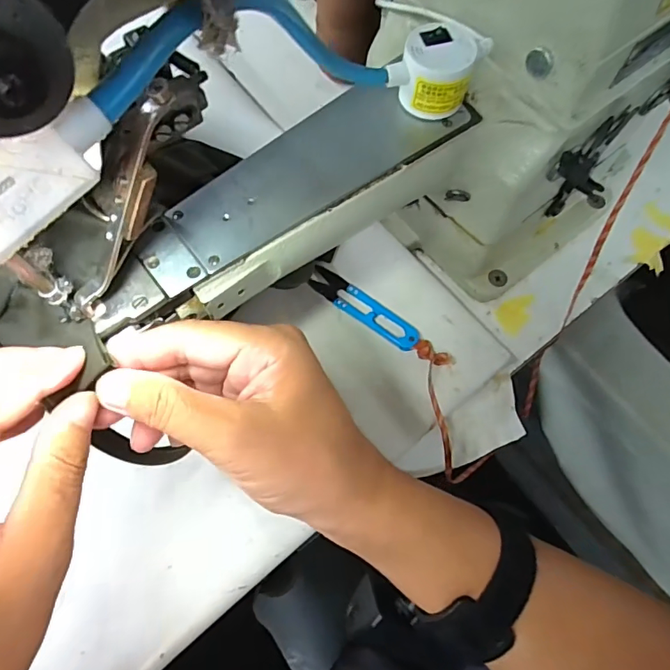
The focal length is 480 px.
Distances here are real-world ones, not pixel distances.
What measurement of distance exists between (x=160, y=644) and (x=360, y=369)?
214 millimetres

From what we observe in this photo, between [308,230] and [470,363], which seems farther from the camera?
[470,363]

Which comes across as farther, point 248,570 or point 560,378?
point 560,378

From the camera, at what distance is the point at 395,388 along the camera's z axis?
0.34 m

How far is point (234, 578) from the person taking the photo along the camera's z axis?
0.30m

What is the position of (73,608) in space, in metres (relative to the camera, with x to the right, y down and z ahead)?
(-0.157, 0.164, 0.288)

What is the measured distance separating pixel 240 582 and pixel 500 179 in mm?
297

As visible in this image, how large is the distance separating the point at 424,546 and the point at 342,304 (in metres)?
0.19

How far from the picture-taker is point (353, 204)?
0.26m

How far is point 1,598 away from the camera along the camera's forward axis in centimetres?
16.3

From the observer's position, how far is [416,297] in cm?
36.8

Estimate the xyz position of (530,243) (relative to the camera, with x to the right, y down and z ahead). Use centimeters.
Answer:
(16.3, -7.6, 39.9)

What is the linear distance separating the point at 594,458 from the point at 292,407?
0.61 metres

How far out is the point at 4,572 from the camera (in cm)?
16.5

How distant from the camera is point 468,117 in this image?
26.3 cm

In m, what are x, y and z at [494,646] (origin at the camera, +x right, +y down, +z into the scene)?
(0.076, 0.149, 0.230)

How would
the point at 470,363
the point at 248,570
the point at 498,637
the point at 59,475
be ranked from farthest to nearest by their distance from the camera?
the point at 470,363
the point at 248,570
the point at 498,637
the point at 59,475

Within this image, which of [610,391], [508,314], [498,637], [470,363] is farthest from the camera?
[610,391]

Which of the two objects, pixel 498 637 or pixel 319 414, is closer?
pixel 319 414

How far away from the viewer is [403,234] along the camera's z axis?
0.40m

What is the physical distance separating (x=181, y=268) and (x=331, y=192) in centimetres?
8.5

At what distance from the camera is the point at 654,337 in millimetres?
586

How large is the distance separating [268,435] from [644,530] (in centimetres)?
71.6
